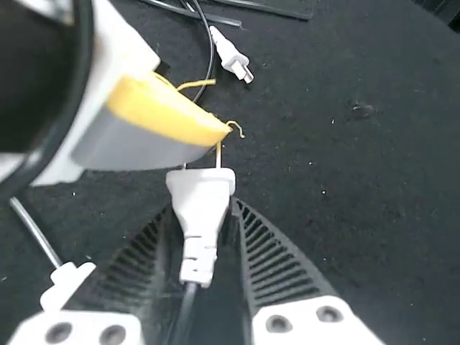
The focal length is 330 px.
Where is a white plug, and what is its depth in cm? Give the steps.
Position in the image: (235, 62)
Edge pixels: (212, 40), (253, 79)
Size in pixels = sqrt((253 - 212)^2 + (79 - 40)^2) = 57 px
True size ≈ 4.3 cm
Depth = focal length * true size / size in pixels = 330 * 4.3 / 57 = 24.9 cm
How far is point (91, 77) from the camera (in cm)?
6.5
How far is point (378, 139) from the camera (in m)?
0.251
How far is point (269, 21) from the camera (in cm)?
28.8
